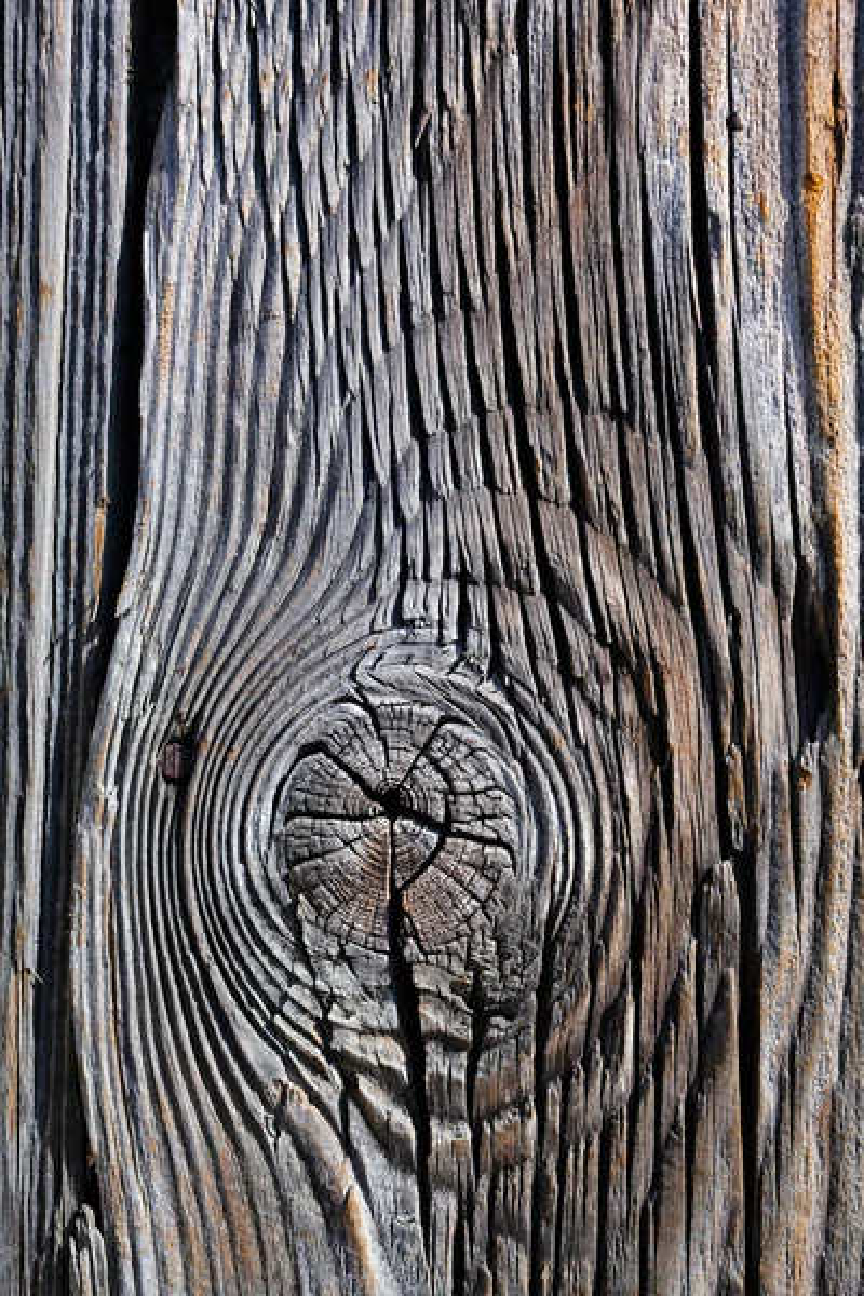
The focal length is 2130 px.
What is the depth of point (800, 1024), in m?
0.343
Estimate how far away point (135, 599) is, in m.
0.361
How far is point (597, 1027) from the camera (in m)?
0.344
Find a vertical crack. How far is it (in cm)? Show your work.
Position in the image: (411, 1053)
Edge pixels: (385, 806), (428, 1256)
Size in the image = sqrt((428 - 385)^2 + (1256 - 806)^2) = 452 px
True size ≈ 7.3 cm
Depth = focal length * true size / size in the image = 2130 * 7.3 / 452 = 34.4 cm
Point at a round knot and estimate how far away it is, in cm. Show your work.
Position in the image: (398, 824)
Edge pixels: (383, 700), (424, 949)
Size in the image = sqrt((424 - 383)^2 + (949 - 700)^2) = 252 px
True size ≈ 4.1 cm
Depth = focal length * true size / size in the image = 2130 * 4.1 / 252 = 34.7 cm
